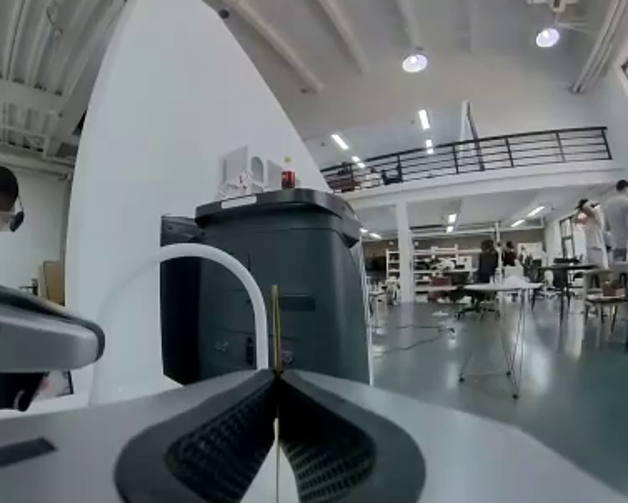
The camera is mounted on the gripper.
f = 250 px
the spot at pixel (388, 235)-the spot at pixel (144, 278) closer to camera: spot at pixel (144, 278)
distance camera to the spot at pixel (468, 110) (inches): 185.2
the spot at pixel (478, 132) vs the spot at pixel (272, 250) nearer: spot at pixel (272, 250)
estimated depth of the spot at pixel (154, 360) (inches): 24.8
the spot at pixel (363, 348) range from camera (inches): 34.1
